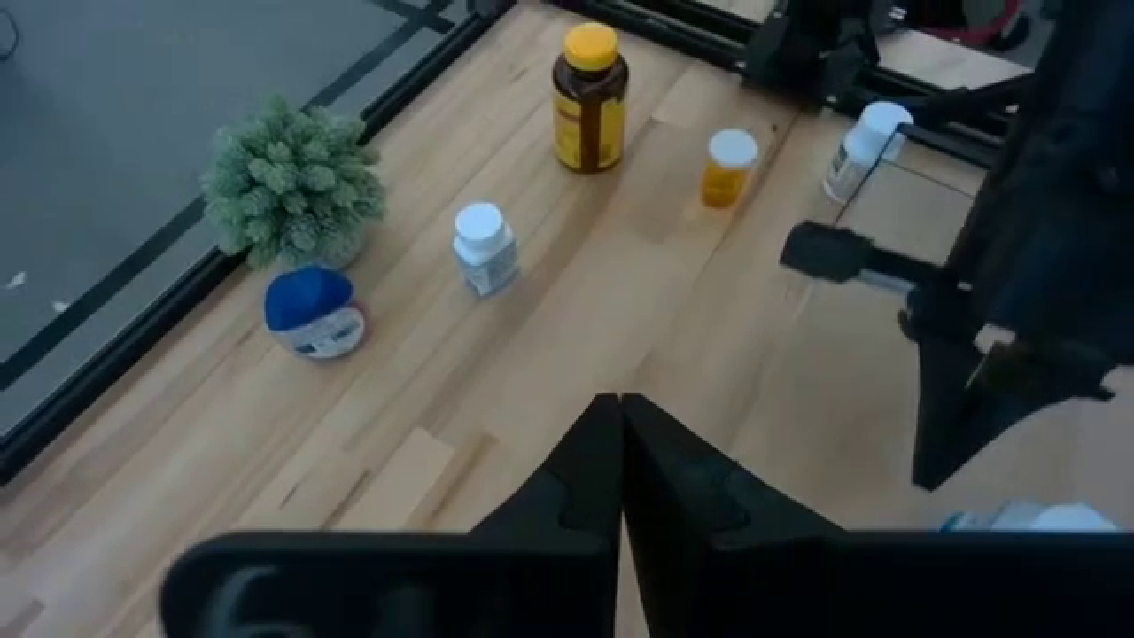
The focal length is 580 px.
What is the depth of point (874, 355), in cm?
34.9
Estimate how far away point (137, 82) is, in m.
1.976
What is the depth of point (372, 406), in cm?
49.2
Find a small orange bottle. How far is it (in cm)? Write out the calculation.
Location: (734, 149)
Opposite edges: (722, 206), (737, 130)
Size in pixels = √((737 - 722)² + (206 - 130)²) = 77 px
Real size ≈ 7.4 cm
Distance from the camera = focal length × real size / size in pixels = 580 × 7.4 / 77 = 55.7 cm
